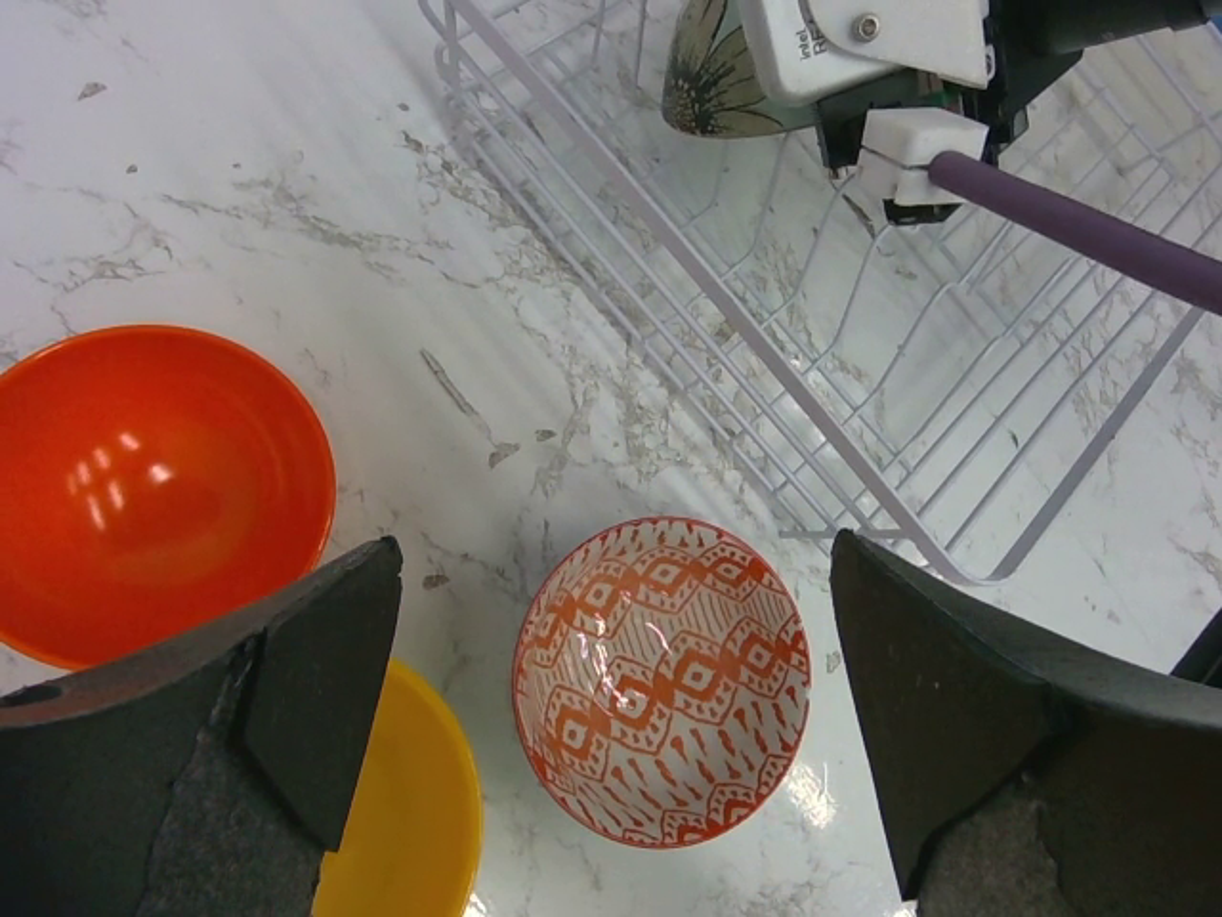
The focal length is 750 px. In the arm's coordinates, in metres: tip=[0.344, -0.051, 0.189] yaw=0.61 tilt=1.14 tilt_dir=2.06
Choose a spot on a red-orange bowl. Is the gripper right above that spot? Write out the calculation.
Red-orange bowl: at (167, 469)
Spot straight below the gripper: (531, 594)
Error right in the image ~ -0.130 m
Error up in the image ~ 0.043 m
Image right, in the arm's axes = (cos(yaw), sin(yaw)) = (cos(0.61), sin(0.61)) = (0.820, 0.573)
Image up, in the arm's axes = (-sin(yaw), cos(yaw)) = (-0.573, 0.820)
Move = error right * image right + error up * image up = -0.130 * (0.820, 0.573) + 0.043 * (-0.573, 0.820) = (-0.131, -0.039) m
New position = tip + move = (0.344, -0.051) + (-0.131, -0.039) = (0.213, -0.090) m
Length of the move = sqrt((-0.131)**2 + (-0.039)**2) = 0.137 m
Lined up (within 0.02 m)? 0.137 >= 0.02, so no
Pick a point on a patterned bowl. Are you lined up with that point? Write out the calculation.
Patterned bowl: at (663, 660)
Spot straight below the gripper: (531, 594)
Error right in the image ~ 0.064 m
Error up in the image ~ -0.024 m
Image right, in the arm's axes = (cos(yaw), sin(yaw)) = (cos(0.61), sin(0.61)) = (0.820, 0.573)
Image up, in the arm's axes = (-sin(yaw), cos(yaw)) = (-0.573, 0.820)
Move = error right * image right + error up * image up = 0.064 * (0.820, 0.573) + (-0.024) * (-0.573, 0.820) = (0.066, 0.017) m
New position = tip + move = (0.344, -0.051) + (0.066, 0.017) = (0.410, -0.034) m
Length of the move = sqrt(0.066**2 + 0.017**2) = 0.068 m
Lined up (within 0.02 m)? 0.068 >= 0.02, so no
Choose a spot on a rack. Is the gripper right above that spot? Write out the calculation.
Rack: at (923, 386)
Spot straight below the gripper: (531, 594)
Error right in the image ~ 0.218 m
Error up in the image ~ 0.117 m
Image right, in the arm's axes = (cos(yaw), sin(yaw)) = (cos(0.61), sin(0.61)) = (0.820, 0.573)
Image up, in the arm's axes = (-sin(yaw), cos(yaw)) = (-0.573, 0.820)
Move = error right * image right + error up * image up = 0.218 * (0.820, 0.573) + 0.117 * (-0.573, 0.820) = (0.112, 0.221) m
New position = tip + move = (0.344, -0.051) + (0.112, 0.221) = (0.456, 0.170) m
Length of the move = sqrt(0.112**2 + 0.221**2) = 0.248 m
Lined up (within 0.02 m)? 0.248 >= 0.02, so no
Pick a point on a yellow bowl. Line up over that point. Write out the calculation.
Yellow bowl: at (405, 858)
Spot straight below the gripper: (531, 594)
Error right in the image ~ -0.039 m
Error up in the image ~ -0.087 m
Image right, in the arm's axes = (cos(yaw), sin(yaw)) = (cos(0.61), sin(0.61)) = (0.820, 0.573)
Image up, in the arm's axes = (-sin(yaw), cos(yaw)) = (-0.573, 0.820)
Move = error right * image right + error up * image up = -0.039 * (0.820, 0.573) + (-0.087) * (-0.573, 0.820) = (0.018, -0.094) m
New position = tip + move = (0.344, -0.051) + (0.018, -0.094) = (0.362, -0.145) m
Length of the move = sqrt(0.018**2 + (-0.094)**2) = 0.096 m
Already lined up (within 0.02 m)? 0.096 >= 0.02, so no
